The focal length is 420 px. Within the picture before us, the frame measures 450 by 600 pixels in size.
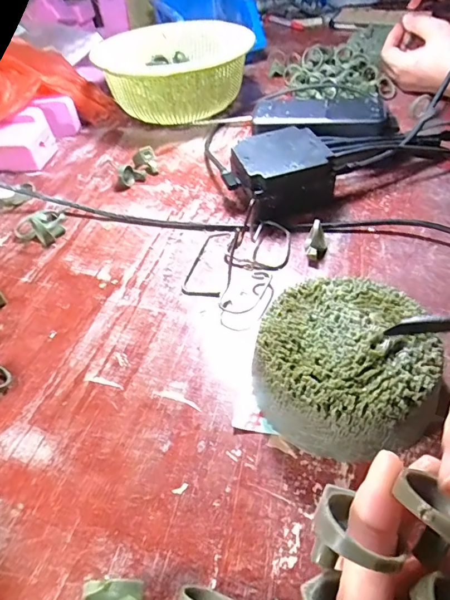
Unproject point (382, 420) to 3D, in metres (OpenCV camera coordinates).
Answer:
(0.079, 0.060, 0.211)

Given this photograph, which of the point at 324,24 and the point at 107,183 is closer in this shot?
the point at 107,183

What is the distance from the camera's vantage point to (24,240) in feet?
1.33

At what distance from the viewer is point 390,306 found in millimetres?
251

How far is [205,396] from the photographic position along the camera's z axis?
10.69 inches

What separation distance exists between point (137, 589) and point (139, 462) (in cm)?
6.9

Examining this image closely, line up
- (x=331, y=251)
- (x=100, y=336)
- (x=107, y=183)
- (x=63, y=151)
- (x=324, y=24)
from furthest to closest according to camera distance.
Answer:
(x=324, y=24) → (x=63, y=151) → (x=107, y=183) → (x=331, y=251) → (x=100, y=336)

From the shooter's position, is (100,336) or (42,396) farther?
(100,336)

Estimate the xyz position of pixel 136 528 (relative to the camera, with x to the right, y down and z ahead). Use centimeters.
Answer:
(-4.6, 12.0, 22.1)

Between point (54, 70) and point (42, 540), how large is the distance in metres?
0.56

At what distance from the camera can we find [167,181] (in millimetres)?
454

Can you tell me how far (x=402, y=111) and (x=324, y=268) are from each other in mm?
284

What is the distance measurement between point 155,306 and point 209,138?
0.26 meters

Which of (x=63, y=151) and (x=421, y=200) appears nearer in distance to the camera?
(x=421, y=200)

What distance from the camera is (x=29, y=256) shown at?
0.39 meters

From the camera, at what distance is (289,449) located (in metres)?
0.24

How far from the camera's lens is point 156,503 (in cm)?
22.8

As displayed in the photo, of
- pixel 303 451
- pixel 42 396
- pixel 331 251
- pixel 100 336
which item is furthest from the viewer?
pixel 331 251

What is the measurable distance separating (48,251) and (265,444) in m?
0.27

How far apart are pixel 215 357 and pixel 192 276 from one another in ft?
0.28

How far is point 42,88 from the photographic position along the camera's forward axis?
52.8 centimetres

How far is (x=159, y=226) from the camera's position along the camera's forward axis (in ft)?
1.32

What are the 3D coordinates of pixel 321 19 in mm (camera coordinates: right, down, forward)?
(172, -502, 753)
